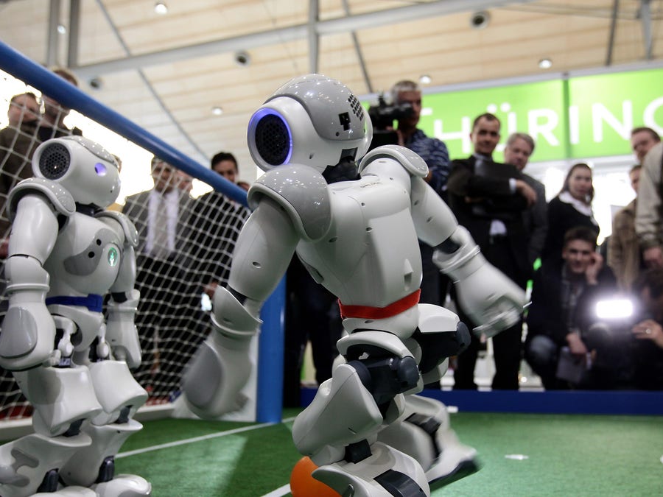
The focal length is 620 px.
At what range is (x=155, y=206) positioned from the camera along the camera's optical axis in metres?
3.43

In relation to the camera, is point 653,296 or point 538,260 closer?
point 653,296

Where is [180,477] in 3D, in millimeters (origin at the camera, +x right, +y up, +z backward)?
(-471, -715, -1928)

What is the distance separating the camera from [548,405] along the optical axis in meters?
3.85

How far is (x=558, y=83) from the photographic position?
206 inches

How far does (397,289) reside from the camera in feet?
4.23

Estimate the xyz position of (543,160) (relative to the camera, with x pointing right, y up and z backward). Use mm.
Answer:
(1784, 746, -5300)

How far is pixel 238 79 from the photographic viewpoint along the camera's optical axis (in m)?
10.0

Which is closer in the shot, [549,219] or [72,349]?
[72,349]

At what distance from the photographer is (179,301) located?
3.90 meters

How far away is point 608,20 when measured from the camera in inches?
342

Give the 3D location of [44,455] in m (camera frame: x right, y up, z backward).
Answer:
(-0.68, -0.49, -1.44)

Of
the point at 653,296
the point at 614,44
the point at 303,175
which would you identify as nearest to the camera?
the point at 303,175

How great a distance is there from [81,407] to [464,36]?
869cm

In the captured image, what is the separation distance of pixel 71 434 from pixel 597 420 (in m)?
2.95

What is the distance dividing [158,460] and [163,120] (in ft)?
31.0

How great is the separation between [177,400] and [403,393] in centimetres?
253

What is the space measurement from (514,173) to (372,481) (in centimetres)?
276

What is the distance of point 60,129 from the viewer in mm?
2408

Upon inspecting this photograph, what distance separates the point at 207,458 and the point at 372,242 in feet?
4.49

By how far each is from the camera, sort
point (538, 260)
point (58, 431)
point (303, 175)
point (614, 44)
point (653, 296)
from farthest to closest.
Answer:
point (614, 44) → point (538, 260) → point (653, 296) → point (58, 431) → point (303, 175)

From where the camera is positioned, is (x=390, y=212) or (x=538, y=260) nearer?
(x=390, y=212)

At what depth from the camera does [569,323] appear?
13.0 feet
